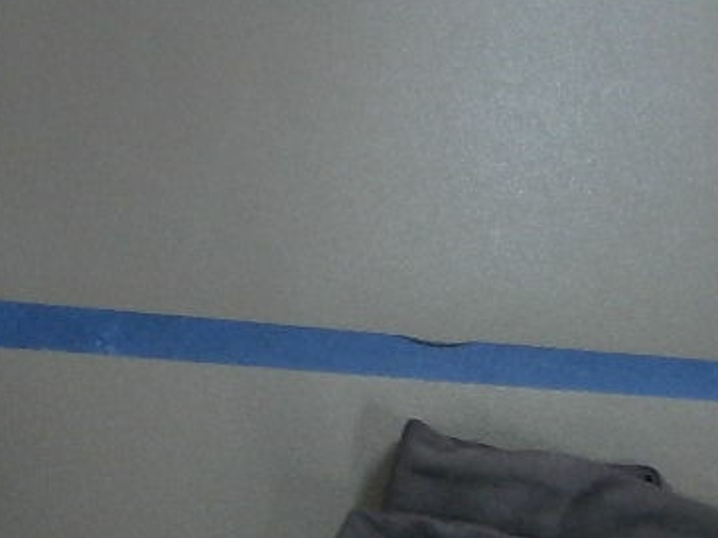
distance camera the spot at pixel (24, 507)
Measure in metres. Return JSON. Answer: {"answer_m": 0.180}
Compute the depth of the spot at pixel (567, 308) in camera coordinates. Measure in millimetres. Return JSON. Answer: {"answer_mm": 218}
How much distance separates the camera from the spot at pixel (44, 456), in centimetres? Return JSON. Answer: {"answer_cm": 18.4}
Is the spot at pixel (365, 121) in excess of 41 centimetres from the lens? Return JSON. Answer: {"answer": false}
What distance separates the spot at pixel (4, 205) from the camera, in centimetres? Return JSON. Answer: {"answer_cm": 20.1}
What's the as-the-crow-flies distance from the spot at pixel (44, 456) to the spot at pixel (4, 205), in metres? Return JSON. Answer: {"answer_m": 0.056}
